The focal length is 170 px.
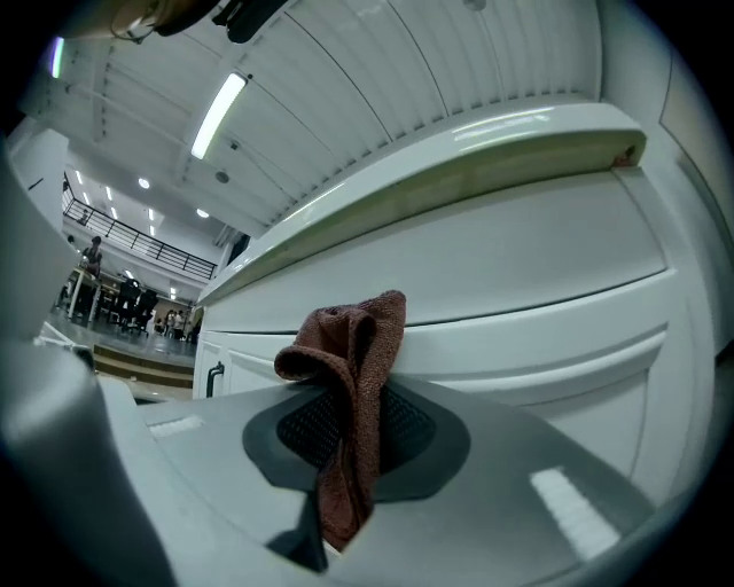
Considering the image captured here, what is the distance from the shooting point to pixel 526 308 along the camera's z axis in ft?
0.263

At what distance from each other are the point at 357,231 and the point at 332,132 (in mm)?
2302

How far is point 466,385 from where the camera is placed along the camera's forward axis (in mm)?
83

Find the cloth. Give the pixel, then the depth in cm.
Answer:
(351, 390), 8.5 cm

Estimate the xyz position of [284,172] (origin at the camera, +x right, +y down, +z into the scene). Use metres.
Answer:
(-1.166, -1.670, 2.096)

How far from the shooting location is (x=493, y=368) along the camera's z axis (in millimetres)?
77

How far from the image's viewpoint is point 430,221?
0.137m

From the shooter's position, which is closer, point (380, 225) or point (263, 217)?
point (380, 225)

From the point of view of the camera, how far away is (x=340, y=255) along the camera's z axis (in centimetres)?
18.5

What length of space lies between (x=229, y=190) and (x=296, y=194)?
1.164 metres

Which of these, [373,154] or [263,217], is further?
[263,217]

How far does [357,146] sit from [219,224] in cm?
503.7

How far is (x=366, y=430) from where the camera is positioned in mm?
80

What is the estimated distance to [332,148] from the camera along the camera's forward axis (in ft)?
5.924

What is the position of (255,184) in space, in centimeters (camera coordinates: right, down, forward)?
(-173.0, -162.9, 219.7)

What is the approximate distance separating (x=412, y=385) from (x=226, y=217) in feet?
12.504

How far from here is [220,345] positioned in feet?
1.037

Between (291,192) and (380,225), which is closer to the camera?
(380,225)
